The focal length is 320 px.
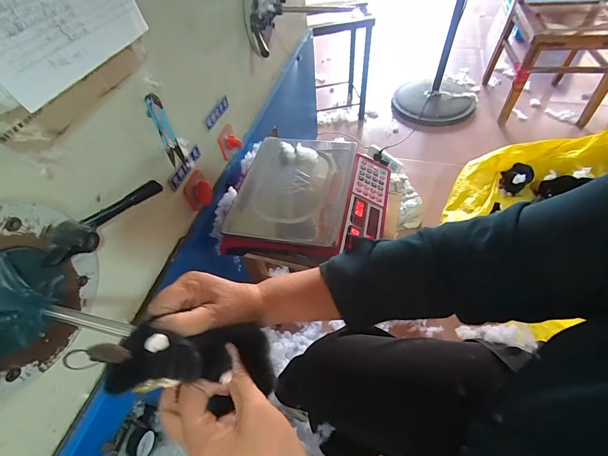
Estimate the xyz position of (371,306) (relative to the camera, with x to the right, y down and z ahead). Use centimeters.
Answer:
(7.4, 8.5, 35.4)

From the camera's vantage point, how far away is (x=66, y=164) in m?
0.365

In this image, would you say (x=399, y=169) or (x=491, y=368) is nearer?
(x=491, y=368)

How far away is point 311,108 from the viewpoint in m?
1.694

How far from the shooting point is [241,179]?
2.409 ft

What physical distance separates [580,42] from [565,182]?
23.54 inches

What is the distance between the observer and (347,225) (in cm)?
64.9

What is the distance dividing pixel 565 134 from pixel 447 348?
1.646 metres

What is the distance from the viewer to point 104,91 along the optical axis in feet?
1.291

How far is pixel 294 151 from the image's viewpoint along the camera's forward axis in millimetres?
733

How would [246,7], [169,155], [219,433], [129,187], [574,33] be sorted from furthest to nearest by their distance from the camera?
[574,33], [246,7], [169,155], [129,187], [219,433]

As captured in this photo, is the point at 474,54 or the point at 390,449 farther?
the point at 474,54

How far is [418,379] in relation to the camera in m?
0.422

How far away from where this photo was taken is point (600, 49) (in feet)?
4.333

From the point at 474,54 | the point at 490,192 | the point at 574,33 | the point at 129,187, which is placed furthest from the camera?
the point at 474,54

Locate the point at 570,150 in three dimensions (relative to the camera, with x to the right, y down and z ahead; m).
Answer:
(1.153, -0.336, 1.403)

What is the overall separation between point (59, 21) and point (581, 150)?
1.799 m

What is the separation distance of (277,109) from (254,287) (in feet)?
4.917

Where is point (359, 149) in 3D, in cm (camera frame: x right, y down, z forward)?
(25.1, -35.4, 145.3)

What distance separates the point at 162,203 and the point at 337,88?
1.536 metres

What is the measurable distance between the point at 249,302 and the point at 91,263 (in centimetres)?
23.3

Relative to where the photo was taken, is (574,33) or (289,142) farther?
(574,33)

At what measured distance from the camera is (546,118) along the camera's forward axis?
1640 millimetres
